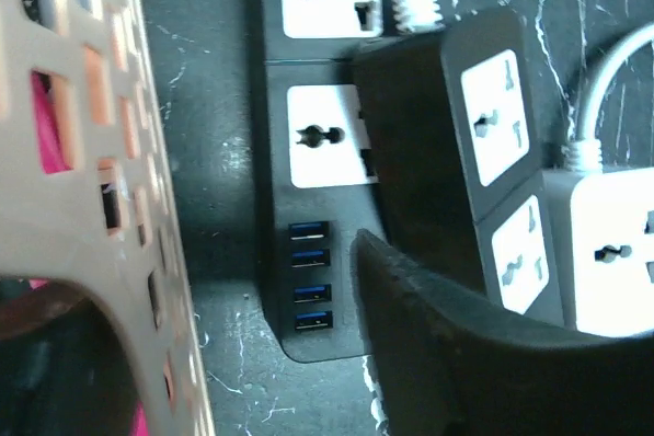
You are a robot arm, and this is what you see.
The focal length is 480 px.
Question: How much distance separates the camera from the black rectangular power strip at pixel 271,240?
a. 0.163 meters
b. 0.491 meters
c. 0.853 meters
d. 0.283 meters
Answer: a

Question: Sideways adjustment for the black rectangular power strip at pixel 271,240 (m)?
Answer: Right by 0.004 meters.

